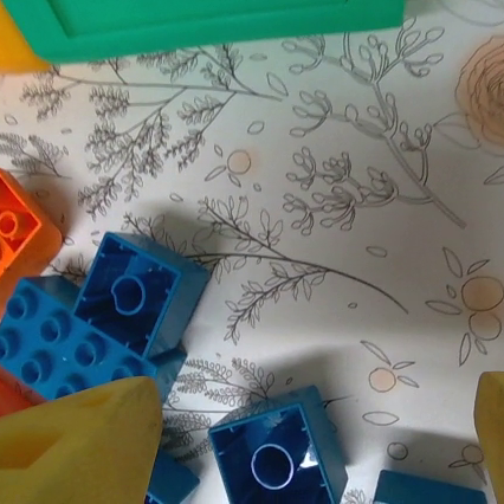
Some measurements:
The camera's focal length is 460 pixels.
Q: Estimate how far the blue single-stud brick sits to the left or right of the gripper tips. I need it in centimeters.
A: 1.1 cm to the left
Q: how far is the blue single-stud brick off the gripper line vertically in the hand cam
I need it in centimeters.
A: 5.7 cm down
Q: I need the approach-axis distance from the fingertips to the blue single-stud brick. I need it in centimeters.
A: roughly 3.0 cm
